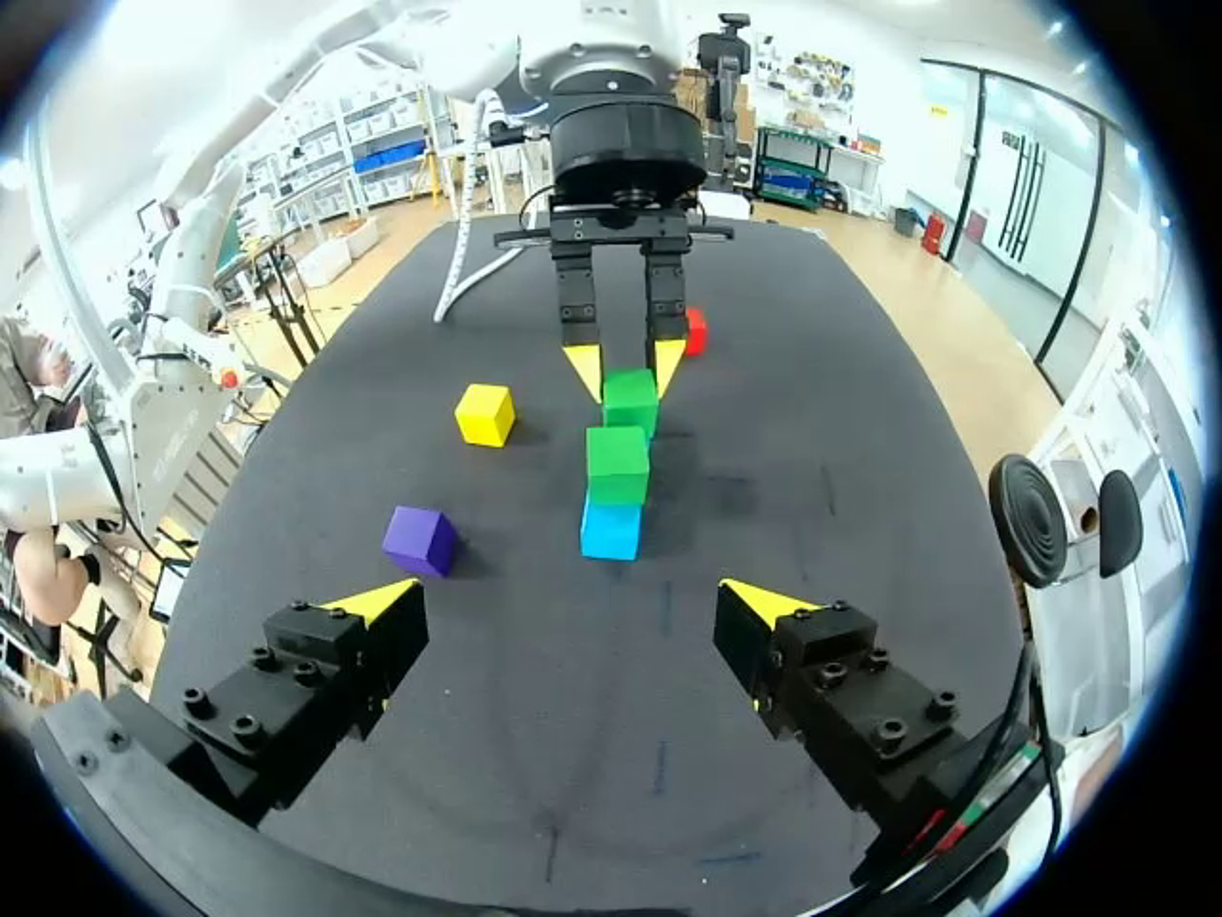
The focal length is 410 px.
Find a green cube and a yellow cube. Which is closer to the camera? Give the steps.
Green cube: pixel (617, 449), depth ~ 19.7 cm
Yellow cube: pixel (485, 409), depth ~ 26.3 cm
Comparison: 19.7 < 26.3
Answer: green cube
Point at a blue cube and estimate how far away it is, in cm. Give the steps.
Location: (608, 526)
Edge pixels: (580, 526), (639, 536)
Size in the image = sqrt((639 - 580)**2 + (536 - 526)**2) = 60 px
Physical size ~ 3.1 cm
Depth = focal length * physical size / size in the image = 410 * 3.1 / 60 = 21.2 cm
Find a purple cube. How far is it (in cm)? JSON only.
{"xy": [422, 539], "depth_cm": 20.2}
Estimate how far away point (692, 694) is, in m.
0.170
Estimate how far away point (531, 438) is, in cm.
28.4
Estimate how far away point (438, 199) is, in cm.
336.2
